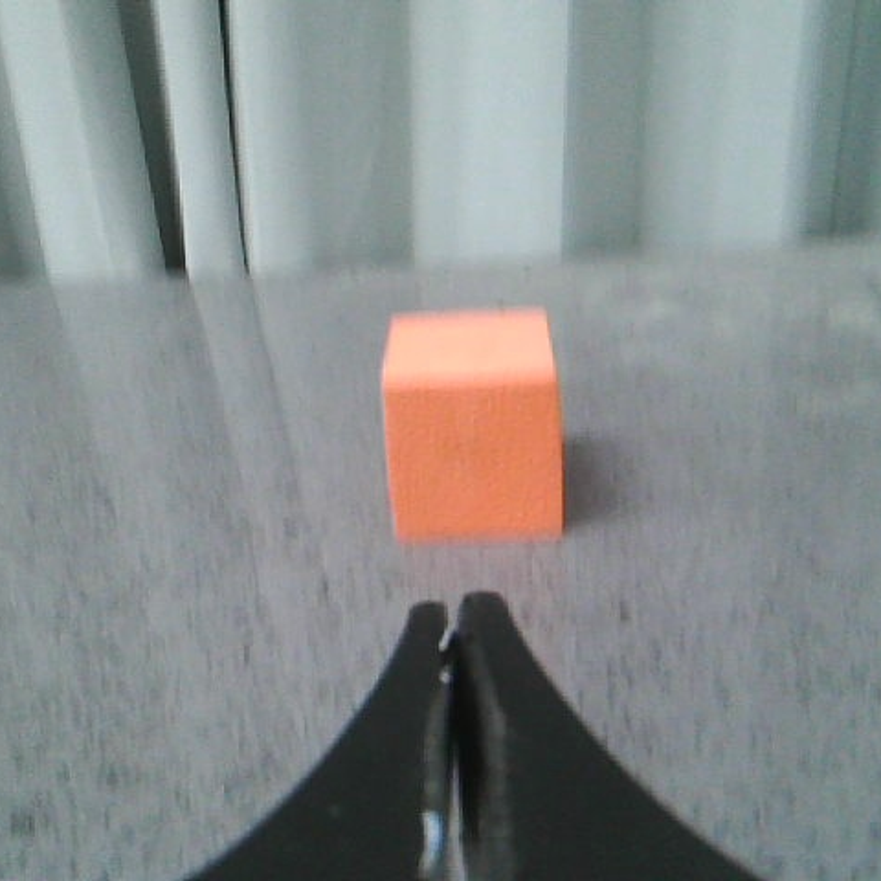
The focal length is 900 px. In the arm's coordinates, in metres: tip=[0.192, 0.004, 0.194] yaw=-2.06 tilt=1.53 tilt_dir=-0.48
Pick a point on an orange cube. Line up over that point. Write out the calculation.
Orange cube: pixel (468, 377)
Where the gripper would land: below the picture
Offset right in the picture ≈ -0.002 m
Offset up in the picture ≈ 0.183 m
Picture right, in the arm's axes = (cos(yaw), sin(yaw)) = (cos(-2.06), sin(-2.06)) = (-0.470, -0.883)
Picture up, in the arm's axes = (-sin(yaw), cos(yaw)) = (0.883, -0.470)
Move = offset right · picture right + offset up · picture up = -0.002 · (-0.470, -0.883) + 0.183 · (0.883, -0.470) = (0.163, -0.084) m
New position = tip + move = (0.192, 0.004) + (0.163, -0.084) = (0.355, -0.080) m
Distance to move = √(0.163² + (-0.084)²) = 0.183 m
Already lined up (within 0.02 m)? 0.183 ≥ 0.02, so no
